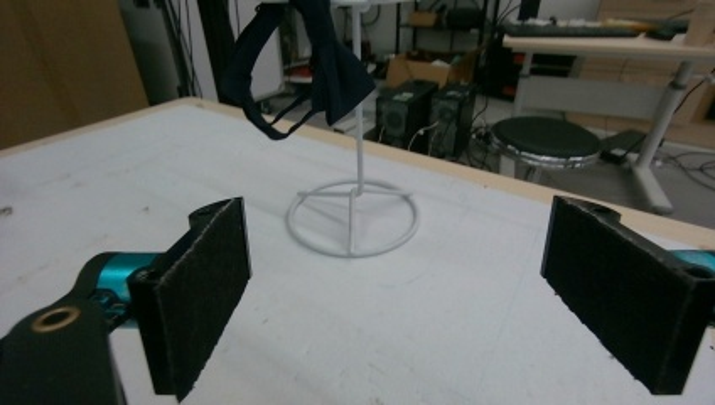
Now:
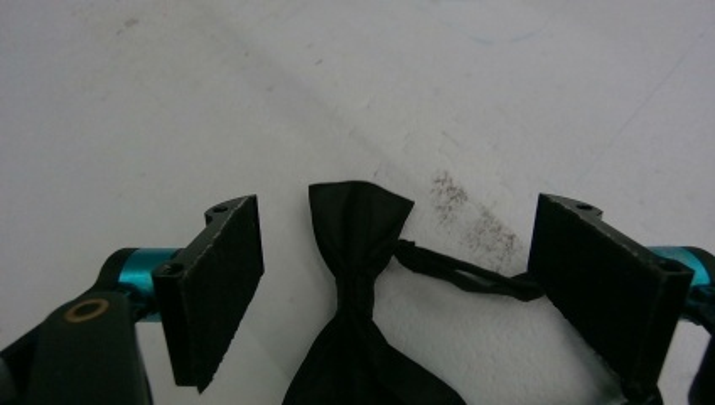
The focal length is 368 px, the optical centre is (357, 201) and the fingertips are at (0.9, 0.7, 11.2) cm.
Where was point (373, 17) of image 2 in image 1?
[304, 279]
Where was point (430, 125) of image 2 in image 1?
[358, 360]
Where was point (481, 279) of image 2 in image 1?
out of view
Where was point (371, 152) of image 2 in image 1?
[314, 393]
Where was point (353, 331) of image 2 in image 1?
out of view
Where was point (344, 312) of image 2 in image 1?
out of view
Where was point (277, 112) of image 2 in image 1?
[232, 370]
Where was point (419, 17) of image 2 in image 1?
[338, 275]
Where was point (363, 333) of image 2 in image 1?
out of view
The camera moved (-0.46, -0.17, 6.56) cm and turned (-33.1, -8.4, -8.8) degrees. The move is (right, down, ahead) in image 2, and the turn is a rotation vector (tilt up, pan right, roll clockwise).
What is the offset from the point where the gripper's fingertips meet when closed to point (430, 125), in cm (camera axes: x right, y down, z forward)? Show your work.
Match in image 1: (358, 360)
Lens distortion: small
Corrected for the turn = (358, 360) rotated by (33.1, 8.4, 8.8) degrees = (405, 141)
Parallax in x = 405 - 430 = -25 px
Pixels from centre = 405 - 357 = 48 px
Depth = (focal length · move right - pixels from centre · move ahead) / parallax = (368 · (-0.46) - 48 · 6.56) / (-25) = (-169.28 - 314.88) / (-25) = -484.16 / (-25) = 19.4 cm
Right of the camera = (x - centre x) · depth / focal length = (430 - 357) · 19.4 / 368 = 3.8 cm
Down from the camera = (y - centre y) · depth / focal length = (125 - 201) · 19.4 / 368 = -4.0 cm
From the fingertips = (right, down, depth) - fingertips = (3.8, -4.0, 19.4) - (0.9, 0.7, 11.2) = (2.9, -4.7, 8.2) cm
Between the fingers? no
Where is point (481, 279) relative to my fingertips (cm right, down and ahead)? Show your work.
Match in image 1: out of view, so can't triangulate
Estimated depth ≈ 15.0 cm
Right of the camera = (x - centre x) · depth / focal length = (481 - 357) · 15.0 / 368 = 5.1 cm
Down from the camera = (y - centre y) · depth / focal length = (279 - 201) · 15.0 / 368 = 3.2 cm
From the fingertips = (right, down, depth) - fingertips = (5.1, 3.2, 15.0) - (0.9, 0.7, 11.2) = (4.2, 2.5, 3.8) cm
Between the fingers? no
